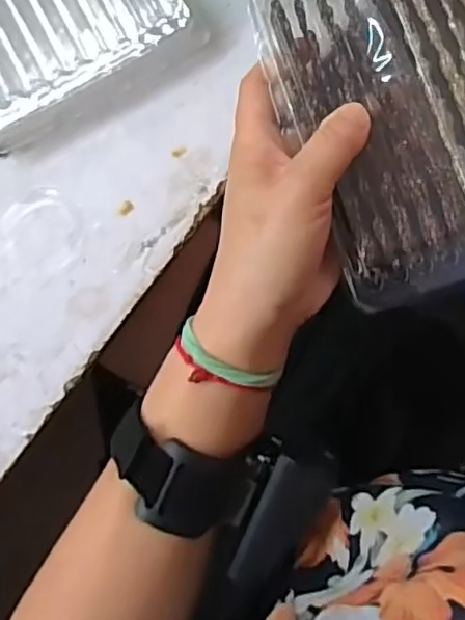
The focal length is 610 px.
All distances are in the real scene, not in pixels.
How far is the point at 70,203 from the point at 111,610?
0.202 m

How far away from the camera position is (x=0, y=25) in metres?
0.367

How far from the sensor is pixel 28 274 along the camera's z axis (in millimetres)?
388

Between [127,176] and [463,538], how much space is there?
25.4 cm

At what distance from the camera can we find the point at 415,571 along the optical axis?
0.275 m

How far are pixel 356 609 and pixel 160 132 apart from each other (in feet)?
0.838

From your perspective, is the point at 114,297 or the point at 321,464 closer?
the point at 321,464

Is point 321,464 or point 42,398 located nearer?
point 321,464

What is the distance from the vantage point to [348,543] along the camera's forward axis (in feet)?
1.131

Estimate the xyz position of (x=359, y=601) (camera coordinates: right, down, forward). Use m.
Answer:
(0.055, 0.111, 0.287)

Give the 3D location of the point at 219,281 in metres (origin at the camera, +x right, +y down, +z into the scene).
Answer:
(-0.005, -0.017, 0.305)

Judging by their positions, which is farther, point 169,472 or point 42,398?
point 42,398

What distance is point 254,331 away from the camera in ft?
0.965

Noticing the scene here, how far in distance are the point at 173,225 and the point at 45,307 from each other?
0.086 meters

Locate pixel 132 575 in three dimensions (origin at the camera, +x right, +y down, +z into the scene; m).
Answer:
(-0.040, 0.109, 0.329)

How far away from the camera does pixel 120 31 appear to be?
0.356 metres

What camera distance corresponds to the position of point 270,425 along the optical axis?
0.478 meters

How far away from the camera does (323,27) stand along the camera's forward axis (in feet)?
0.984

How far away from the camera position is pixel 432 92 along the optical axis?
292 mm

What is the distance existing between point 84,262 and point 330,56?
18.7 centimetres

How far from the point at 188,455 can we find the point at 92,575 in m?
0.064
